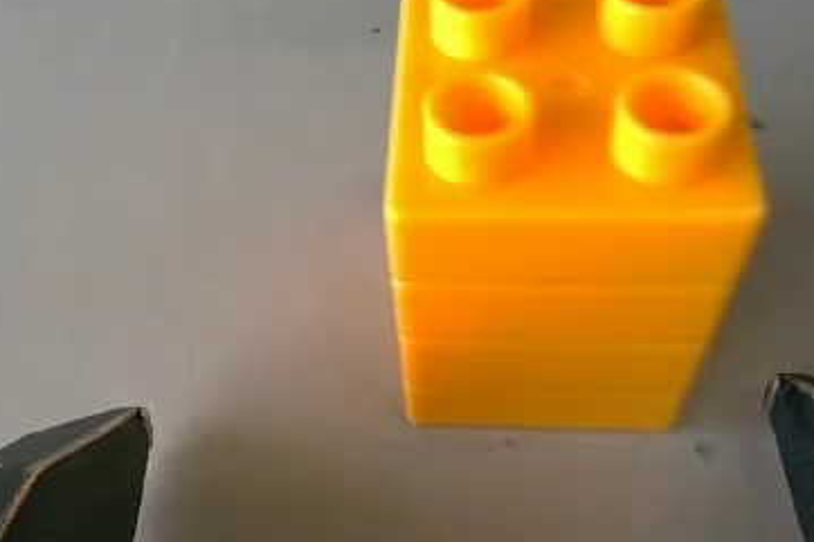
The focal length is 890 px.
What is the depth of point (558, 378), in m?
0.094
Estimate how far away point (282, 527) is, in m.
0.100
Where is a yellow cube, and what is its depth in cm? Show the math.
Position in the image: (572, 201)
Opposite edges: (385, 191), (763, 191)
Size in pixels = 763 − 385 = 378 px
Physical size ≈ 3.2 cm
Distance from the camera = focal length × physical size ÷ size in pixels = 890 × 3.2 ÷ 378 = 7.5 cm
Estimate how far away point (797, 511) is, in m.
0.091
